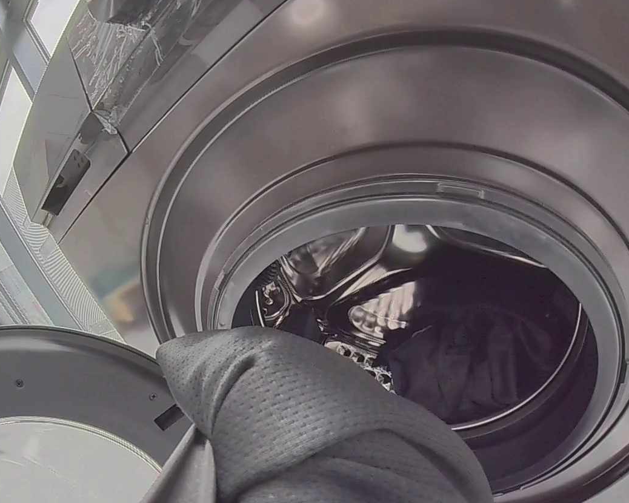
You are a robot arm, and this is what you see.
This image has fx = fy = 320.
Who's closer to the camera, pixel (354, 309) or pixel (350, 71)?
Pixel (350, 71)

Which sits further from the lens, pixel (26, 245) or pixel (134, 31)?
Pixel (26, 245)

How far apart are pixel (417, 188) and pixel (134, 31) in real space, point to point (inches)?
~6.9 inches

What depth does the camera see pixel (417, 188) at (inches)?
~6.1 inches

